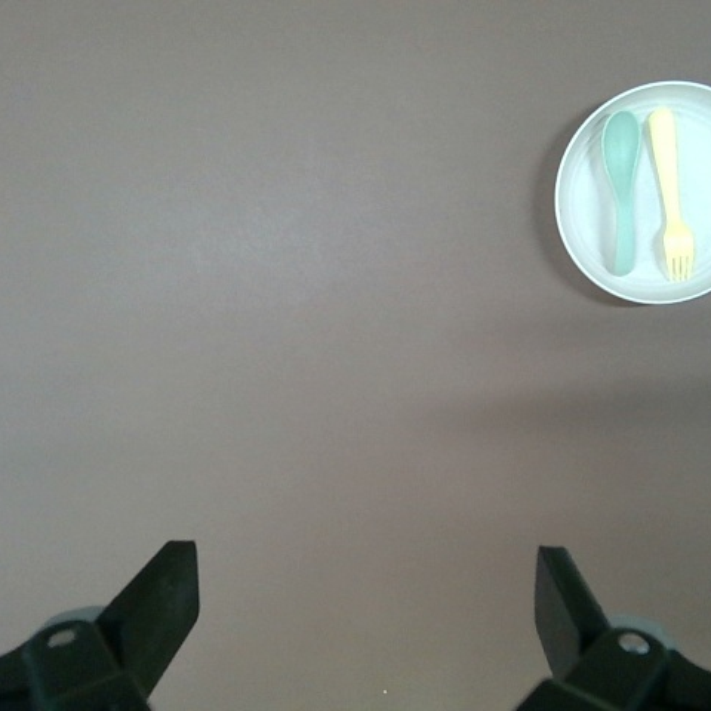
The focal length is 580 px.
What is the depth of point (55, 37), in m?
0.564
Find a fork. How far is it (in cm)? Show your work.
Location: (677, 236)
Opposite edges: (662, 109), (683, 281)
Span in pixels = √((683 − 662)² + (281 − 109)²) = 173 px
Real span ≈ 16.1 cm
Depth = focal length × real span ÷ span in pixels = 580 × 16.1 ÷ 173 = 54.0 cm
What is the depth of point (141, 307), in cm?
59.9
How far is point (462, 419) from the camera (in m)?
0.594
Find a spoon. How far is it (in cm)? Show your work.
Location: (622, 129)
Opposite edges: (621, 111), (621, 274)
Span in pixels = 274 − 111 = 163 px
Real span ≈ 14.9 cm
Depth = focal length × real span ÷ span in pixels = 580 × 14.9 ÷ 163 = 53.0 cm
